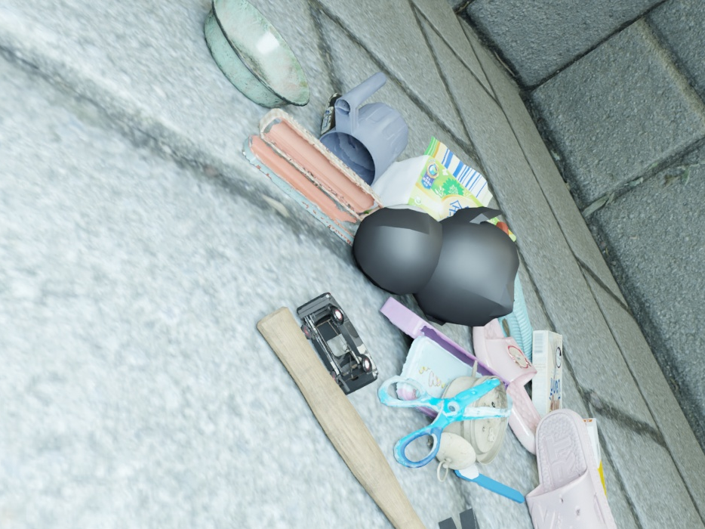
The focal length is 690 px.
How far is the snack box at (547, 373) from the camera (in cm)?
107.0
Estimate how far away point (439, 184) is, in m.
0.881
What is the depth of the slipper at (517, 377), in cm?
98.7
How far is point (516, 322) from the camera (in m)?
1.072
